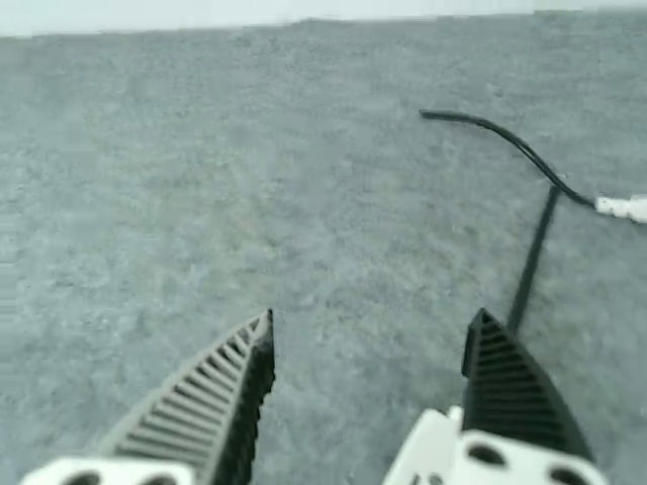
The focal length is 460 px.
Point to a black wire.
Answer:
[531, 269]

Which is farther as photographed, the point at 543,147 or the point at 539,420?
the point at 543,147

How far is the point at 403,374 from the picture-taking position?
207 mm

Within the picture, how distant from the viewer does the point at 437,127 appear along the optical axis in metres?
0.296

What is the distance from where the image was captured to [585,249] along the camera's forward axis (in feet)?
0.771

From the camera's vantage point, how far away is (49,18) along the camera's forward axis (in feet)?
1.396

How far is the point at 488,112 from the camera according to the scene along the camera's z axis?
11.78 inches

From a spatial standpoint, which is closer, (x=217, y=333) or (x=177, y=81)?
(x=217, y=333)

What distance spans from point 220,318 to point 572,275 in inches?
6.98

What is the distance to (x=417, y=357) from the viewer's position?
0.211 m

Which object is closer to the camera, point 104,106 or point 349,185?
point 349,185

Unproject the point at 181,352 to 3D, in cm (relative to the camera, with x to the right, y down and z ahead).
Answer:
(-6.8, 5.3, 22.4)

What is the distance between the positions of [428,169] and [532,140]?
0.067 metres

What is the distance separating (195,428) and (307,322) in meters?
0.144

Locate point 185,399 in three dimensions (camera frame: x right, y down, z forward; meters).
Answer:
(-0.027, 0.031, 0.091)

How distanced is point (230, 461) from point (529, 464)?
5.1cm

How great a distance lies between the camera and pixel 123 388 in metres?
0.216

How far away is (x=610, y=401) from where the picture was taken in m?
0.192
